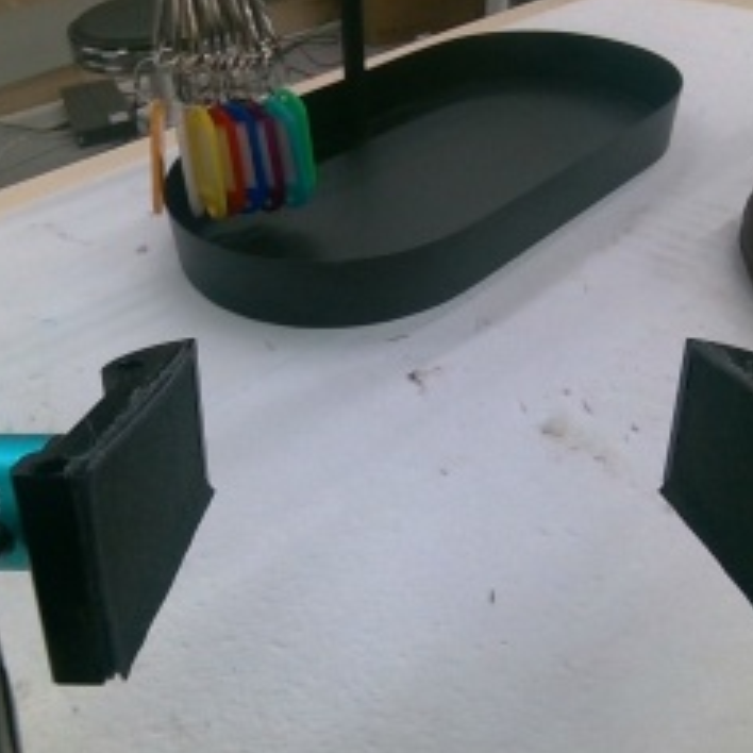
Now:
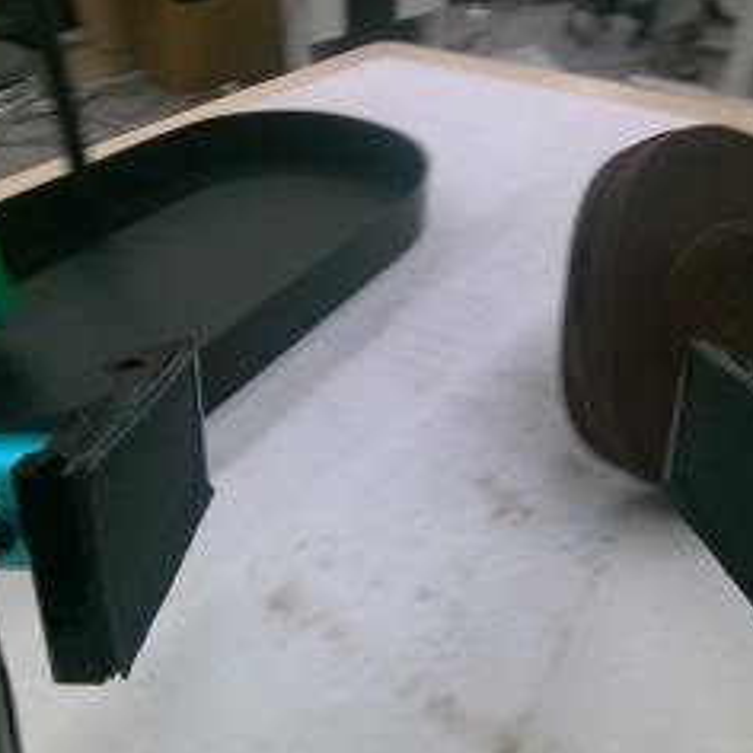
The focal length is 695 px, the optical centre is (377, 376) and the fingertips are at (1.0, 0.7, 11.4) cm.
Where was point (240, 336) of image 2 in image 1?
[492, 227]
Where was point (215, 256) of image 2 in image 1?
[467, 160]
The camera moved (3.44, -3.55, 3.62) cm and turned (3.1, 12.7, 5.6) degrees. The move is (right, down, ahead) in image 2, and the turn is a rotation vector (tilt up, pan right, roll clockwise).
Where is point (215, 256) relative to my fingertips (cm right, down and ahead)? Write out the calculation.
Same point in image 1: (467, 160)
Lens distortion: small
With the camera's turn undone = (467, 160) rotated by (-3.1, -12.7, -5.6) degrees = (293, 201)
Shift in x = 293 − 215 = 78 px
Pixels from centre = 293 − 377 = -84 px
Depth = (focal length × move right − pixels from centre × move ahead) ÷ shift = (695 × 3.44 − (-84) × 3.62) ÷ 78 = (2390.8 − (-304.08)) ÷ 78 = 2694.88 ÷ 78 = 34.5 cm
Right of the camera = (x − centre x) × depth ÷ focal length = (215 − 377) × 34.5 ÷ 695 = -8.0 cm
Down from the camera = (y − centre y) × depth ÷ focal length = (256 − 376) × 34.5 ÷ 695 = -6.0 cm
Offset = (right, down, depth) − fingertips = (-8.0, -6.0, 34.5) − (1.0, 0.7, 11.4) = (-9.0, -6.7, 23.1) cm
Between the fingers? no
